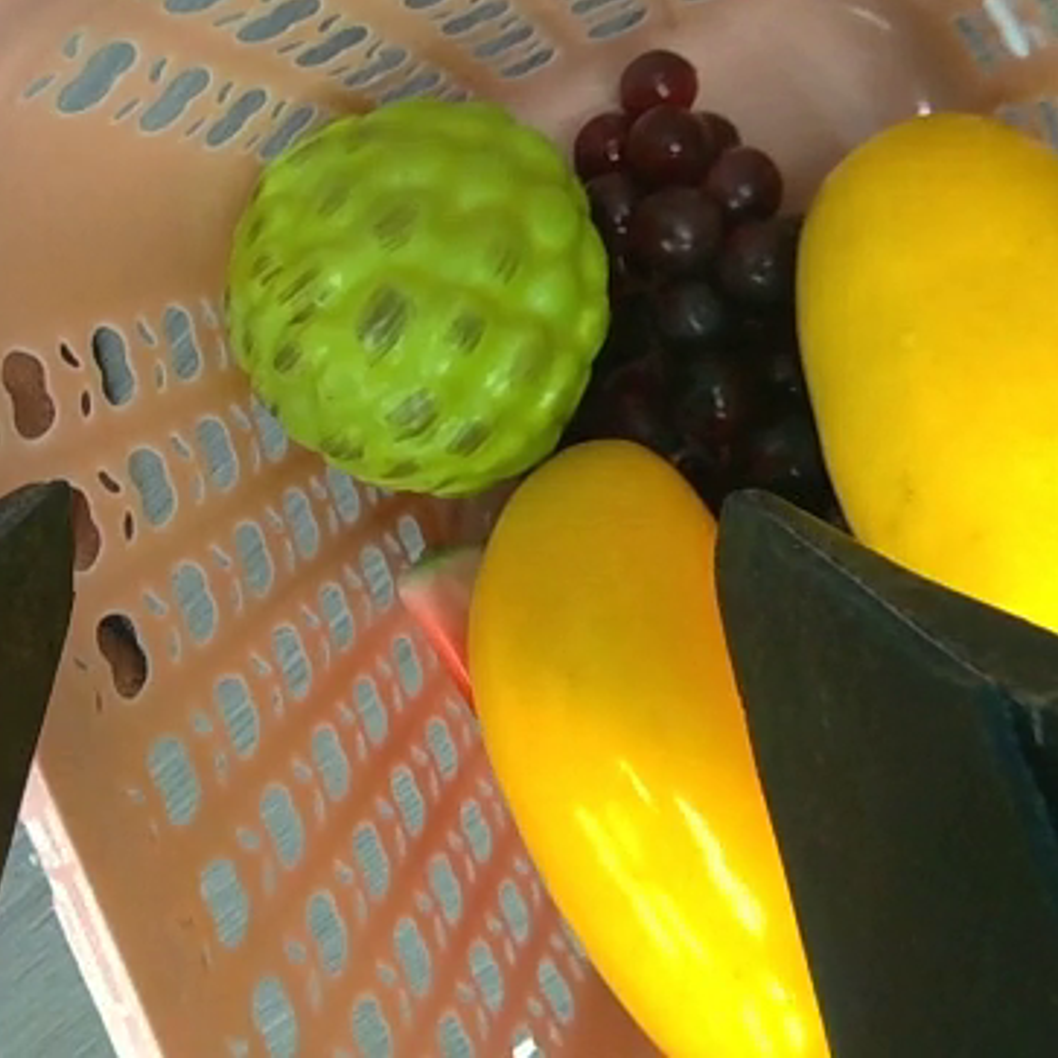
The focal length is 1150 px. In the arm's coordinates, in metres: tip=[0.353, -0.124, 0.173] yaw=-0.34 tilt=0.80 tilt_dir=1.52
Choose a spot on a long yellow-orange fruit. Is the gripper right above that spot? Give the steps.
Long yellow-orange fruit: at (642, 738)
Going straight down, the gripper lands at: (483, 437)
Gap right in the picture ≈ 0.029 m
Gap up in the picture ≈ -0.047 m
Picture right, in the arm's axes = (cos(yaw), sin(yaw)) = (cos(-0.34), sin(-0.34)) = (0.943, -0.333)
Picture up, in the arm's axes = (-sin(yaw), cos(yaw)) = (0.333, 0.943)
Move = gap right × picture right + gap up × picture up = 0.029 × (0.943, -0.333) + (-0.047) × (0.333, 0.943) = (0.012, -0.054) m
New position = tip + move = (0.353, -0.124) + (0.012, -0.054) = (0.365, -0.178) m
Distance to move = √(0.012² + (-0.054)²) = 0.055 m
Lined up (within 0.02 m)? 0.055 ≥ 0.02, so no
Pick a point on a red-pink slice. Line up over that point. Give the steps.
Red-pink slice: at (438, 593)
Going straight down, the gripper lands at: (483, 437)
Gap right in the picture ≈ -0.016 m
Gap up in the picture ≈ -0.039 m
Picture right, in the arm's axes = (cos(yaw), sin(yaw)) = (cos(-0.34), sin(-0.34)) = (0.943, -0.333)
Picture up, in the arm's axes = (-sin(yaw), cos(yaw)) = (0.333, 0.943)
Move = gap right × picture right + gap up × picture up = -0.016 × (0.943, -0.333) + (-0.039) × (0.333, 0.943) = (-0.028, -0.031) m
New position = tip + move = (0.353, -0.124) + (-0.028, -0.031) = (0.325, -0.155) m
Distance to move = √((-0.028)² + (-0.031)²) = 0.042 m
Lined up already (within 0.02 m)? 0.042 ≥ 0.02, so no
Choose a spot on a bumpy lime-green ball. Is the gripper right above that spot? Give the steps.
Bumpy lime-green ball: at (418, 292)
Going straight down, the gripper lands at: (483, 437)
Gap right in the picture ≈ -0.010 m
Gap up in the picture ≈ 0.026 m
Picture right, in the arm's axes = (cos(yaw), sin(yaw)) = (cos(-0.34), sin(-0.34)) = (0.943, -0.333)
Picture up, in the arm's axes = (-sin(yaw), cos(yaw)) = (0.333, 0.943)
Move = gap right × picture right + gap up × picture up = -0.010 × (0.943, -0.333) + 0.026 × (0.333, 0.943) = (-0.001, 0.028) m
New position = tip + move = (0.353, -0.124) + (-0.001, 0.028) = (0.352, -0.096) m
Distance to move = √((-0.001)² + 0.028²) = 0.028 m
Lined up (within 0.02 m)? 0.028 ≥ 0.02, so no
